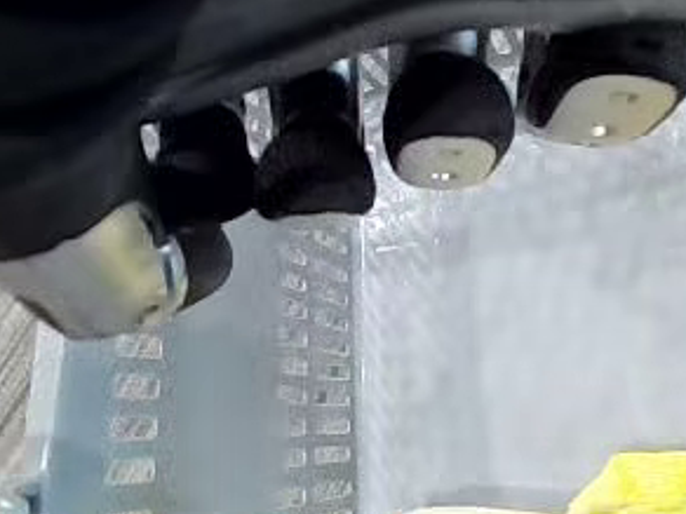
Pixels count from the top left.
[request] Range to the surface at (541, 428)?
a: 339 mm
b: 497 mm
[reply] a: 339 mm
[request] The surface at (348, 78) is less than 200 mm from camera, true?
a: No
b: Yes
[reply] b: Yes
[request] I want to know how far the surface at (355, 404) is from the surface at (541, 428).
a: 90 mm
b: 46 mm
[reply] a: 90 mm
[request] Report the depth value at the surface at (160, 48).
a: 125 mm
b: 64 mm
[reply] b: 64 mm
